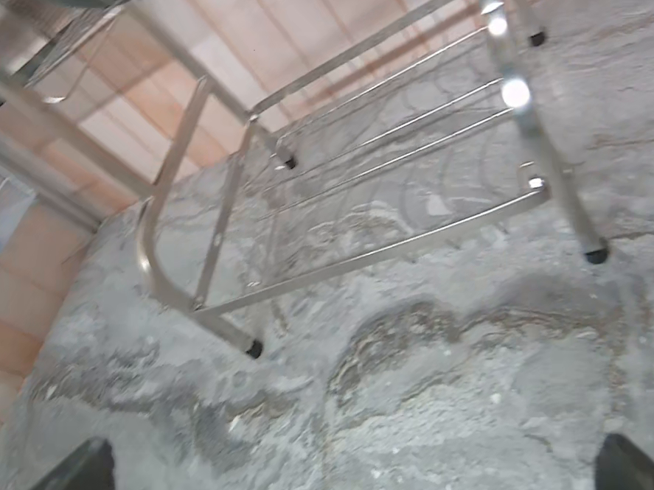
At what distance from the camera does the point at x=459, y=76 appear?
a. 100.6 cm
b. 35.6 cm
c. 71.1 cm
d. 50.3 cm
d
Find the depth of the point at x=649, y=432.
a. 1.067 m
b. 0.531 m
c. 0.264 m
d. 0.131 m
c
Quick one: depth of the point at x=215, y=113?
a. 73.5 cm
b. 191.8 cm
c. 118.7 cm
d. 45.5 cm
a
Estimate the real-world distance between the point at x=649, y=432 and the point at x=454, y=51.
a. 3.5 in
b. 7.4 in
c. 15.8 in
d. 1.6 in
c
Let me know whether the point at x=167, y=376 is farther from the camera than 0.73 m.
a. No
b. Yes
a
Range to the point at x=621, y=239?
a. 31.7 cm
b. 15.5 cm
a
